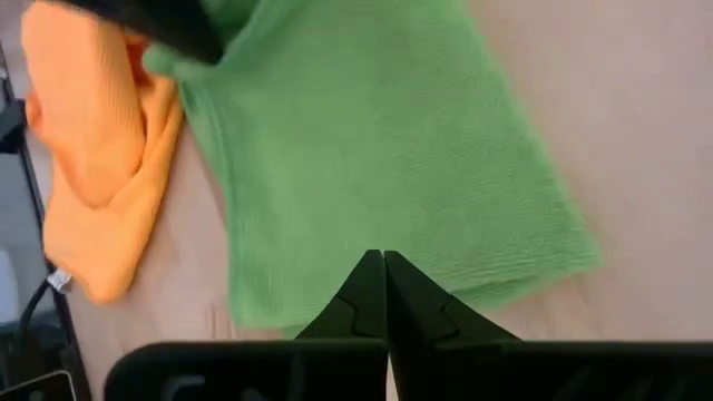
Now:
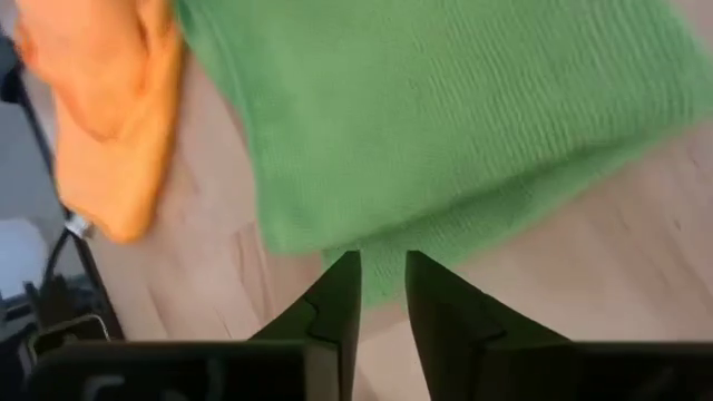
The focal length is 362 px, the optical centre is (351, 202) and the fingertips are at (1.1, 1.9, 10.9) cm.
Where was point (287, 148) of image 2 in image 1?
[263, 236]
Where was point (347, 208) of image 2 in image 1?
[311, 295]
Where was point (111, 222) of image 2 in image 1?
[93, 280]
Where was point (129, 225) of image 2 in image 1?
[111, 287]
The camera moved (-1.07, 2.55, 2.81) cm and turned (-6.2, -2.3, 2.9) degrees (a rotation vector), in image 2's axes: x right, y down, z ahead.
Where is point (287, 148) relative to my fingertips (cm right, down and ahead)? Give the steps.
Same point in image 1: (263, 236)
Lens distortion: small
Without the rotation = (263, 236) rotated by (6.2, 2.3, -2.9) degrees = (279, 201)
Shift in y = 201 - 148 = 53 px
Pixels from centre = 201 - 202 = -1 px
Depth = (focal length · move down - pixels from centre · move ahead) / shift = (362 · 2.55 - (-1) · 2.81) / 53 = (923.1 - (-2.81)) / 53 = 925.91 / 53 = 17.5 cm
Right of the camera = (x - centre x) · depth / focal length = (287 - 351) · 17.5 / 362 = -3.1 cm
Down from the camera = (y - centre y) · depth / focal length = (148 - 202) · 17.5 / 362 = -2.6 cm
Offset = (right, down, depth) - fingertips = (-3.1, -2.6, 17.5) - (1.1, 1.9, 10.9) = (-4.2, -4.5, 6.6) cm
Would the fingertips close on that exact spot? no
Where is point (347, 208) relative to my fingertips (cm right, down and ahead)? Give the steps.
Same point in image 1: (311, 295)
Lens distortion: small
Without the rotation = (311, 295) rotated by (6.2, 2.3, -2.9) degrees = (330, 255)
Shift in y = 255 - 208 = 47 px
Pixels from centre = 255 - 202 = 53 px
Depth = (focal length · move down - pixels from centre · move ahead) / shift = (362 · 2.55 - 53 · 2.81) / 47 = (923.1 - 148.93) / 47 = 774.17 / 47 = 16.5 cm
Right of the camera = (x - centre x) · depth / focal length = (347 - 351) · 16.5 / 362 = -0.2 cm
Down from the camera = (y - centre y) · depth / focal length = (208 - 202) · 16.5 / 362 = 0.3 cm
Offset = (right, down, depth) - fingertips = (-0.2, 0.3, 16.5) - (1.1, 1.9, 10.9) = (-1.3, -1.6, 5.6) cm
Would the fingertips close on that exact spot? no
